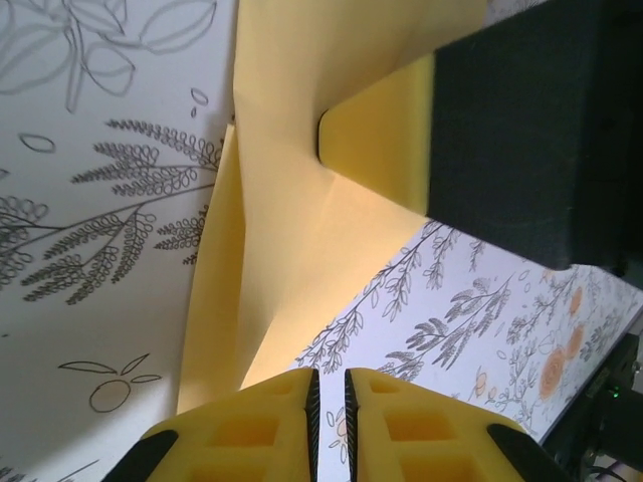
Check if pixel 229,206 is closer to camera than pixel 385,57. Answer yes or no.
Yes
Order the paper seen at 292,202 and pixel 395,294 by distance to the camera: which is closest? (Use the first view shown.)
paper seen at 292,202
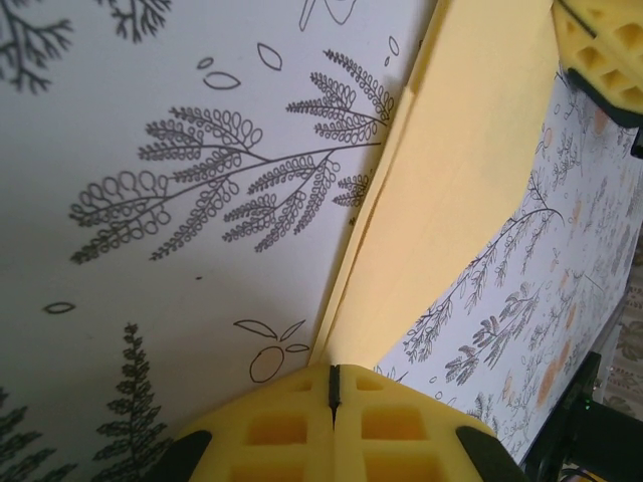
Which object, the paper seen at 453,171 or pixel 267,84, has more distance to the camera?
paper seen at 453,171
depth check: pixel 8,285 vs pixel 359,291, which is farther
pixel 359,291
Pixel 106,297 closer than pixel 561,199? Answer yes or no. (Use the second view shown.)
Yes
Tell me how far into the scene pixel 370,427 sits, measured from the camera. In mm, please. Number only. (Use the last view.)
71
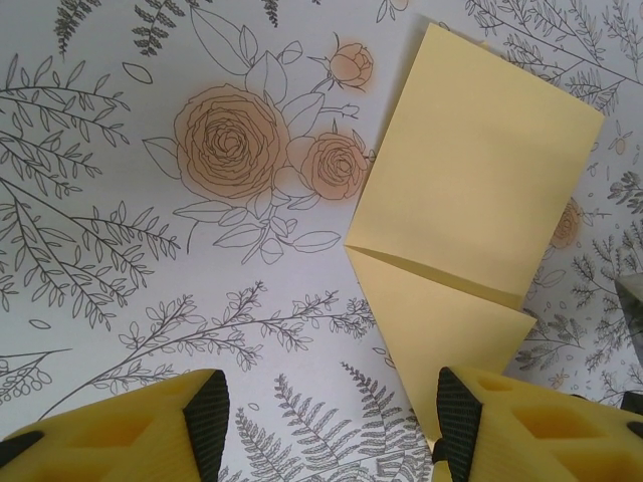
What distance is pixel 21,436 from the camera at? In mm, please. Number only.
63
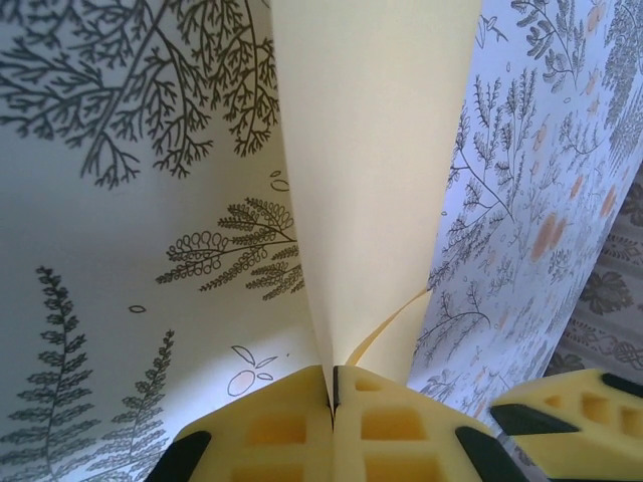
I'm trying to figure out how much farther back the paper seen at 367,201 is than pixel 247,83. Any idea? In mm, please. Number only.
28
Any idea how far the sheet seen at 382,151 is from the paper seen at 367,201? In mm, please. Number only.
14
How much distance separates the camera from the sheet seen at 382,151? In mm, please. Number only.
102
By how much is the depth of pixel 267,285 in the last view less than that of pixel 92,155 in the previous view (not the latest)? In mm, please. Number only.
22
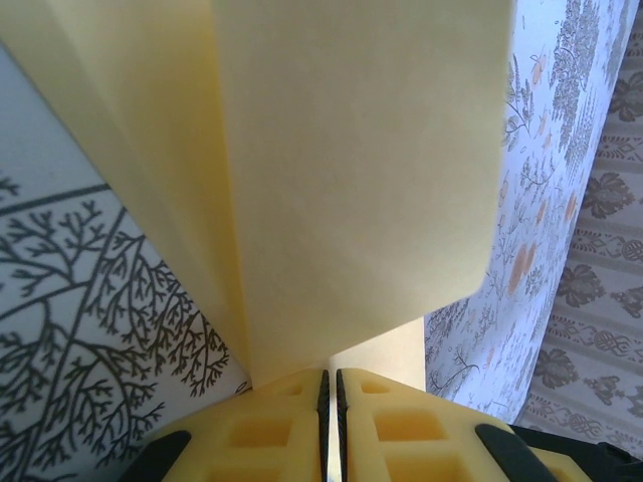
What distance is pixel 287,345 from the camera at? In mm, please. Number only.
83
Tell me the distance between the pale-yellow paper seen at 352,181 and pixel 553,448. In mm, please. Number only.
114
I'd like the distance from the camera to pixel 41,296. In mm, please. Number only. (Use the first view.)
80
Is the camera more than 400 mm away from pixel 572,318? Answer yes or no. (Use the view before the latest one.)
Yes
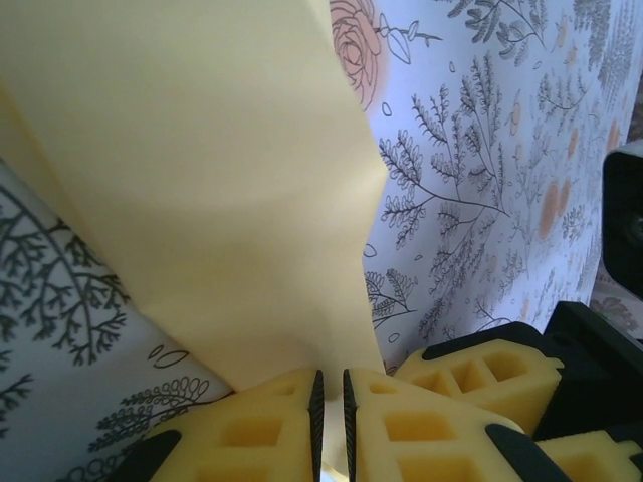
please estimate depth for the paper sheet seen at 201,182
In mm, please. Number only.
65
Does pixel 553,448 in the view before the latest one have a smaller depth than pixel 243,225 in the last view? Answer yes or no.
No
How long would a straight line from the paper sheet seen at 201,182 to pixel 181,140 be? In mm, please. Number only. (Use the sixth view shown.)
7
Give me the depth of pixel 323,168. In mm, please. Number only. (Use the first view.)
119
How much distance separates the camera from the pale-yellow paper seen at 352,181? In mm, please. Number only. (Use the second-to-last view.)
82
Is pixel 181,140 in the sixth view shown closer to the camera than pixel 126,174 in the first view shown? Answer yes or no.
Yes
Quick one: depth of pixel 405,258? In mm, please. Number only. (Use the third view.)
177
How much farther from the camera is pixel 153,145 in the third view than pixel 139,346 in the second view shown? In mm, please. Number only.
67
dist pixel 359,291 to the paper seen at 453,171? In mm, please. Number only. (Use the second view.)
49
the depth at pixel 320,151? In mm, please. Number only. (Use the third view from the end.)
88
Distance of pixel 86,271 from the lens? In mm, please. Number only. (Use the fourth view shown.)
66
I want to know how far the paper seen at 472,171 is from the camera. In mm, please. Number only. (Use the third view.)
182
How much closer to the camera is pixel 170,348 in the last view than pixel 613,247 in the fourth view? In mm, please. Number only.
508
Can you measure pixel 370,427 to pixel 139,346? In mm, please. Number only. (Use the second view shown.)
43
